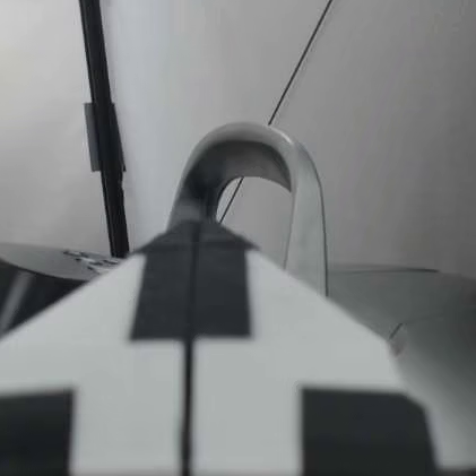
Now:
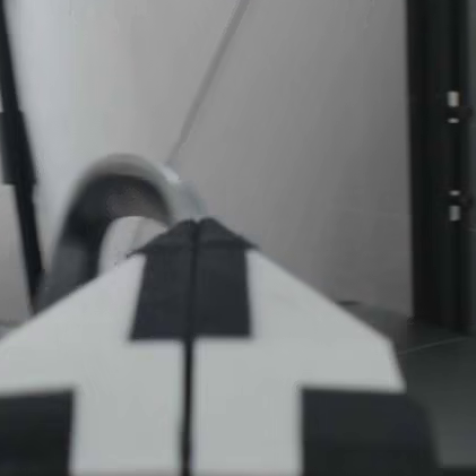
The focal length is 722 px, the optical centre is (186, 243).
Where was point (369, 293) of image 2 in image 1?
[446, 265]
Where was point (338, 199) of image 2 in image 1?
[419, 179]
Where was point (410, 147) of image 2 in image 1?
out of view
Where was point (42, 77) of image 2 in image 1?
[134, 70]
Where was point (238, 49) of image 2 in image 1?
[325, 41]
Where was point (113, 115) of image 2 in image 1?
[202, 105]
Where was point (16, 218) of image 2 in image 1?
[104, 202]
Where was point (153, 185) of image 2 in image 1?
[272, 148]
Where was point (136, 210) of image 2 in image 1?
[254, 171]
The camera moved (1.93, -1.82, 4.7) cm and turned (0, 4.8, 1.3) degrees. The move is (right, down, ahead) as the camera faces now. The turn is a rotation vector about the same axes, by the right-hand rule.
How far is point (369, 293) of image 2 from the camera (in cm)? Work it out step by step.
In image 1: (446, 265)
Lens distortion: small
Corrected for the turn = (446, 265) rotated by (0, -4.8, -1.3) degrees = (380, 259)
Shift in y = 259 - 293 = -34 px
Pixels from centre = 259 - 243 = 16 px
Depth = (focal length × move down - pixels from centre × move ahead) / shift = (722 × (-1.82) - 16 × 4.7) / (-34) = (-1314.04 - 75.2) / (-34) = -1389.24 / (-34) = 40.9 cm
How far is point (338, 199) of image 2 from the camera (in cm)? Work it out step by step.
In image 1: (419, 179)
Lens distortion: small
Corrected for the turn = (419, 179) rotated by (0, -4.8, -1.3) degrees = (352, 176)
Shift in y = 176 - 199 = -23 px
Pixels from centre = 176 - 243 = -67 px
Depth = (focal length × move down - pixels from centre × move ahead) / shift = (722 × (-1.82) - (-67) × 4.7) / (-23) = (-1314.04 - (-314.9)) / (-23) = -999.14 / (-23) = 43.4 cm
